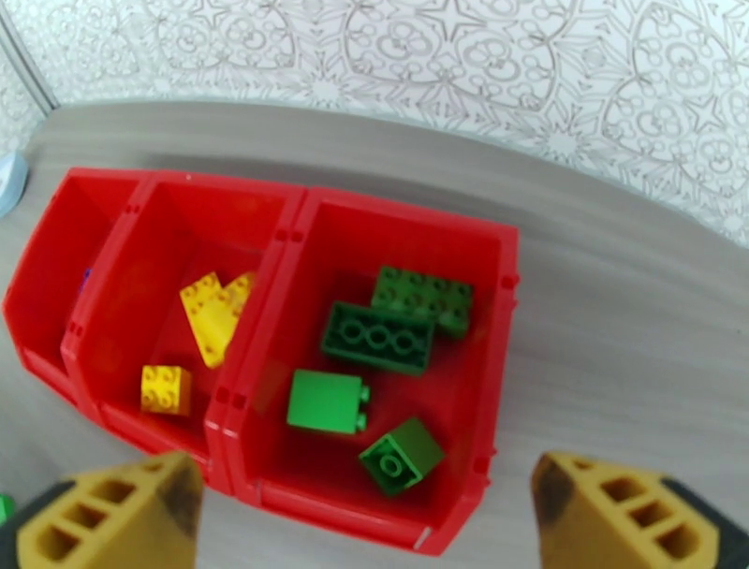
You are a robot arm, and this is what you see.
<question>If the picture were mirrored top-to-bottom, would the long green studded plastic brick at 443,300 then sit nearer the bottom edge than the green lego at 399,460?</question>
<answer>yes</answer>
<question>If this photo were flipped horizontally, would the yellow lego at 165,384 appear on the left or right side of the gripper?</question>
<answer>right</answer>
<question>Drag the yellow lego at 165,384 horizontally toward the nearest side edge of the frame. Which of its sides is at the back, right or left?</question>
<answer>right</answer>
